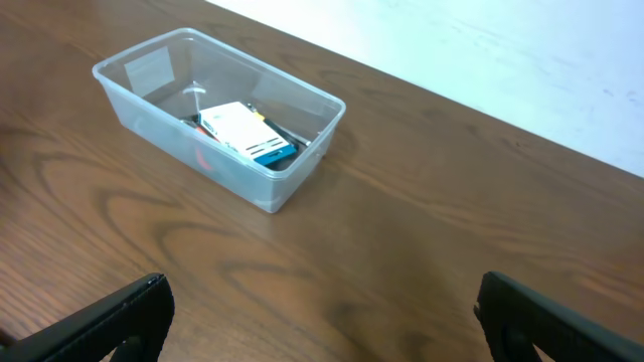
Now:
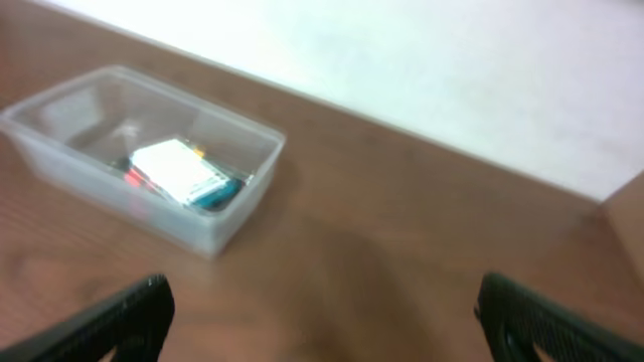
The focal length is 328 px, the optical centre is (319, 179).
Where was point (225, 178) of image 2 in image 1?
[284, 142]
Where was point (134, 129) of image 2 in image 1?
[201, 90]
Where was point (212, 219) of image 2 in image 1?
[273, 177]
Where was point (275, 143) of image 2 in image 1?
[335, 110]
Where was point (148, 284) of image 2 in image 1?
on the gripper
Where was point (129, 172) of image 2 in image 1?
[199, 126]
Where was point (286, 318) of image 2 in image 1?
[336, 279]
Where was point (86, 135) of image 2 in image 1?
[160, 93]
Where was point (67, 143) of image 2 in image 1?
[145, 98]
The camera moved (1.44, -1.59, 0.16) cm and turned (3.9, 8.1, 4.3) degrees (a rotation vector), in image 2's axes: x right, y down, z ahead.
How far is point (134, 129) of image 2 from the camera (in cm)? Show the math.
Same point in image 1: (201, 90)
Lens distortion: small
Without the rotation = (201, 90) rotated by (-3.9, -8.1, -4.3) degrees = (142, 120)
Parallax in y = 120 − 129 = -9 px, too small to triangulate
Estimated depth ≈ 56.1 cm
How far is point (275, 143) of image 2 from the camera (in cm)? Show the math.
Same point in image 1: (335, 110)
Lens distortion: small
Without the rotation = (335, 110) rotated by (-3.9, -8.1, -4.3) degrees = (284, 134)
Parallax in x = 284 − 275 = 9 px, too small to triangulate
Estimated depth ≈ 48.0 cm
